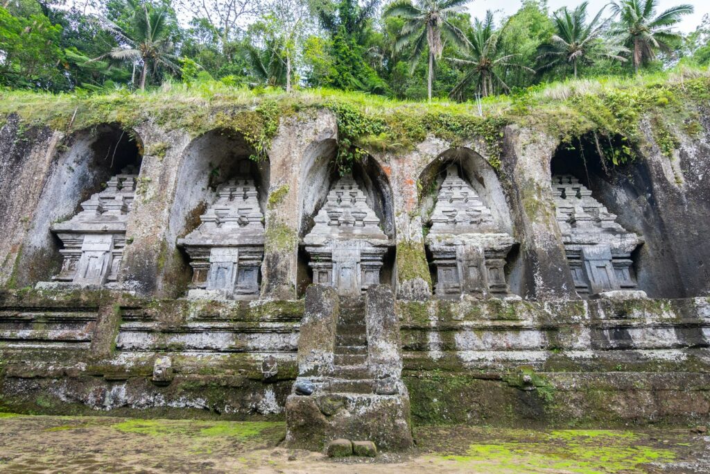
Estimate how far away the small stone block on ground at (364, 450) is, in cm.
303.3
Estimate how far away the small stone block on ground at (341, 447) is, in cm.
303.1
